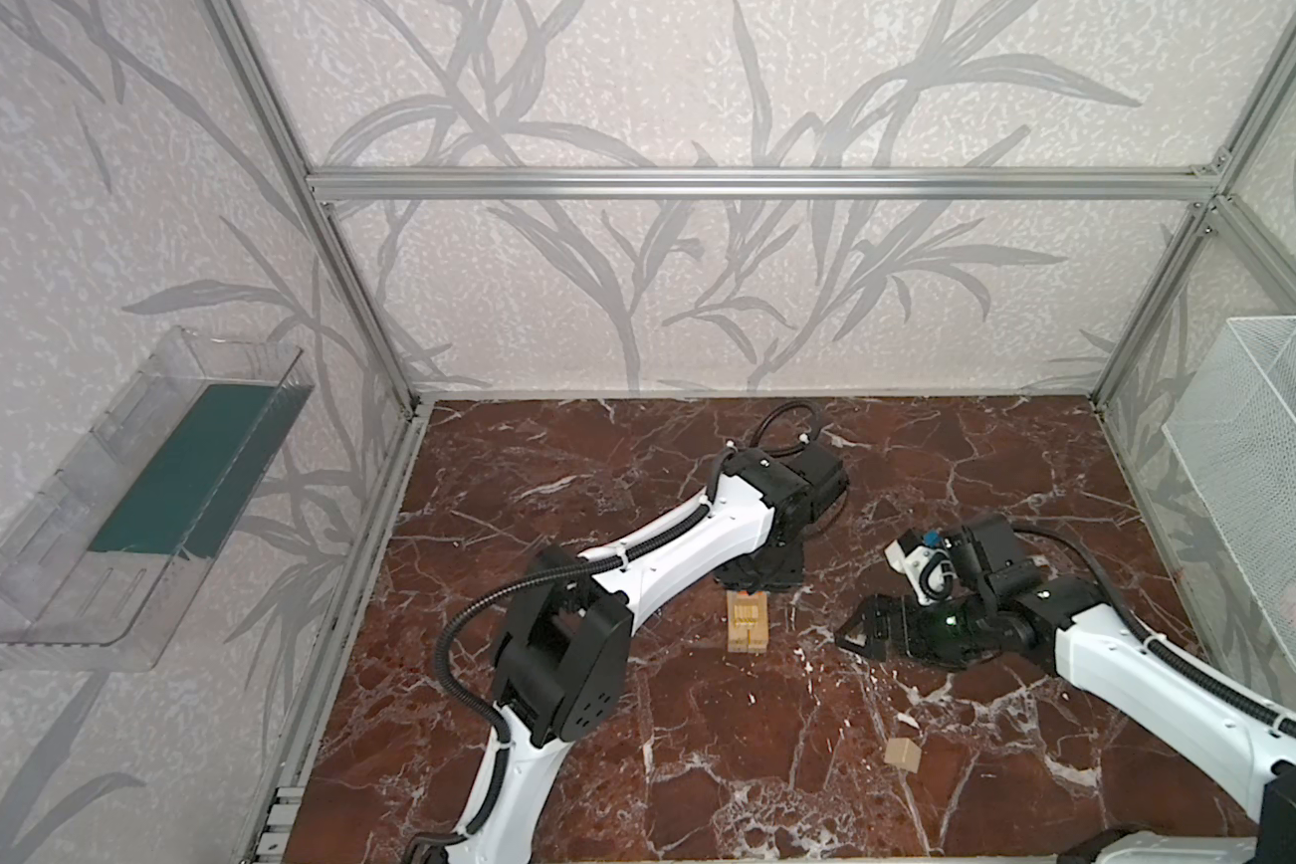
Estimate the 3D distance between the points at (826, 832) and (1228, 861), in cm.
40.9
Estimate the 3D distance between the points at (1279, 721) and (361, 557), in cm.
108.8
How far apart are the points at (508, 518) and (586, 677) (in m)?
0.620
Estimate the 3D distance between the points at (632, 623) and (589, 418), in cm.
73.8
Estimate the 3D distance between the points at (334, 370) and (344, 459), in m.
0.136
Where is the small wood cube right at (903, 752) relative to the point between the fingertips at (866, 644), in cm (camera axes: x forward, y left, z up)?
0.7, -4.4, -12.7
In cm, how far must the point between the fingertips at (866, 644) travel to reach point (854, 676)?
10.4
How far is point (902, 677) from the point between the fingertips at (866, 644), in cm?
12.1
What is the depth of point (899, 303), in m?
1.152
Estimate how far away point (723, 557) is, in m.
0.638
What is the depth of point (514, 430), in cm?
120.4
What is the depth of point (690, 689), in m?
0.917
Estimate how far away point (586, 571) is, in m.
0.543
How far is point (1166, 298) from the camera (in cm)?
109.6
